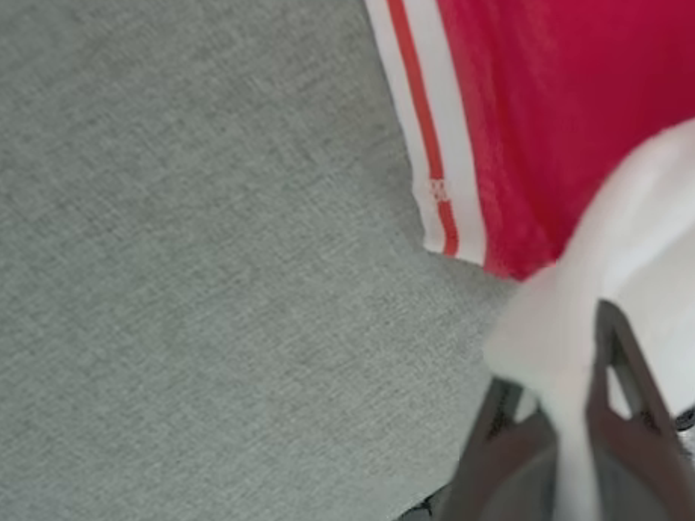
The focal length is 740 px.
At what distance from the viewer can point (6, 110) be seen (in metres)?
0.17

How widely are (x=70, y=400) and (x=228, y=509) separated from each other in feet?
0.16

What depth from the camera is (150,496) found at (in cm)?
21.2

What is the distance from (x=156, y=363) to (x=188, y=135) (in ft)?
0.19

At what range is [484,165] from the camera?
0.18 metres

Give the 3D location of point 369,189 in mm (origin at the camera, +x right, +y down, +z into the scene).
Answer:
(5, -17, 183)

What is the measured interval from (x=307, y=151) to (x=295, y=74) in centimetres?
1.8

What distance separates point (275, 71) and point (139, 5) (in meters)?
0.03

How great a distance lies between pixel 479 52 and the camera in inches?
6.86

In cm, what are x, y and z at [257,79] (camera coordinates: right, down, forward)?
(-1.9, -4.0, 17.0)

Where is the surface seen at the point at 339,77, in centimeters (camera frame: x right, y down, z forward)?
(-0.2, -4.1, 17.1)

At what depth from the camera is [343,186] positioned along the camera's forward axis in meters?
0.18

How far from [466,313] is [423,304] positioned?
0.01 meters

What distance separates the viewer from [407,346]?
0.20m

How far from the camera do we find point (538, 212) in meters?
0.19

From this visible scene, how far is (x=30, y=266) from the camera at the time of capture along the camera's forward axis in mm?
185

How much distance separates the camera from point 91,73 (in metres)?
0.17

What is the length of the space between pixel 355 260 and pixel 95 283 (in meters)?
0.06
